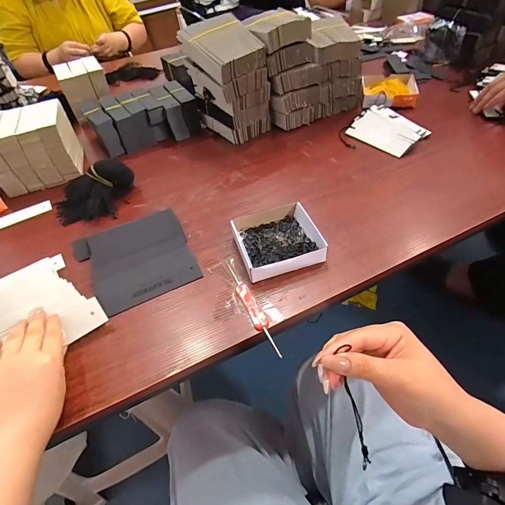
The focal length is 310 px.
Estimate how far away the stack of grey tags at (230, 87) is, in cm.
59.5
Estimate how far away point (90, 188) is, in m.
0.49
